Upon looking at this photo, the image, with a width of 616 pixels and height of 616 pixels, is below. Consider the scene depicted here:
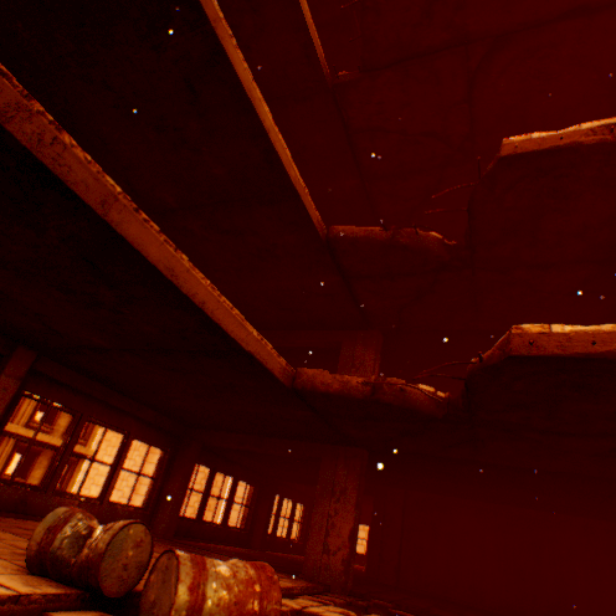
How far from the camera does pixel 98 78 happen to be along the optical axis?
5.66 metres

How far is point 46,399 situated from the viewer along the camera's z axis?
24.8ft

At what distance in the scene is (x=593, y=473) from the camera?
23.2ft

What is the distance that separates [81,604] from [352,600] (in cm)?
524

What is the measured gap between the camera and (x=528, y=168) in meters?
5.58

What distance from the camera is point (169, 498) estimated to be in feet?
32.3

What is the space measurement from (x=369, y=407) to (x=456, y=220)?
6.61m

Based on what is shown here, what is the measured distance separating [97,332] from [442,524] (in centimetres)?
1104

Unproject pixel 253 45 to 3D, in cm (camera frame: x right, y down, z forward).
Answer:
(-105, -506, 782)

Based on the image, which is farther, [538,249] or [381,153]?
[381,153]

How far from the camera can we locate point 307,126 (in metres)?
9.07

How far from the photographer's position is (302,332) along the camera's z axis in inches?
437

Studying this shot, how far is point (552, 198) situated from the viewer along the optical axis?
5.91 m

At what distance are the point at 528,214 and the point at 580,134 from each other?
130 centimetres

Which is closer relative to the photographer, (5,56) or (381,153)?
(5,56)

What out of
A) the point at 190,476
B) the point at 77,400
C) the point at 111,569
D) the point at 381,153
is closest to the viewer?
the point at 111,569

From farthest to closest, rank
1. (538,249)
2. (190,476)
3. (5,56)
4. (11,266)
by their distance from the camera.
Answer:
(190,476) → (538,249) → (5,56) → (11,266)

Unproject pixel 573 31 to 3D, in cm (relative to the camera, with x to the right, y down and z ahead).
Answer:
(436, -454, 670)

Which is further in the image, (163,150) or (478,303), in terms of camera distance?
(478,303)

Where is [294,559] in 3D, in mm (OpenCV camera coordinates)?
(-427, 8077, 12508)

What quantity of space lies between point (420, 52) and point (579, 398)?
254 inches

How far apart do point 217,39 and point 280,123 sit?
440 cm

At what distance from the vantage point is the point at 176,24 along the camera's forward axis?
15.8ft
